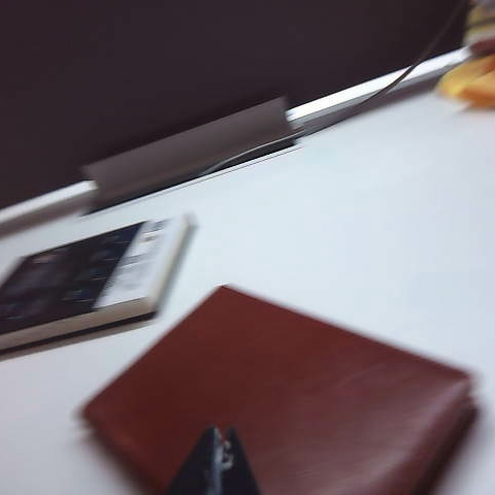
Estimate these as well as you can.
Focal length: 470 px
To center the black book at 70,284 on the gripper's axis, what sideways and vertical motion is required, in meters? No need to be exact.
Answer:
Left: 0.20 m, down: 0.22 m
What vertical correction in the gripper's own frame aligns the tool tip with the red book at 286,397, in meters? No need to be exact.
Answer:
Down: 0.13 m
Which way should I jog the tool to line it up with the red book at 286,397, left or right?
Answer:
Right
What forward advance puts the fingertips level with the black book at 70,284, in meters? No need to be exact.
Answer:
0.34 m
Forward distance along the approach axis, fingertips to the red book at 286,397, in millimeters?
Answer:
121 mm
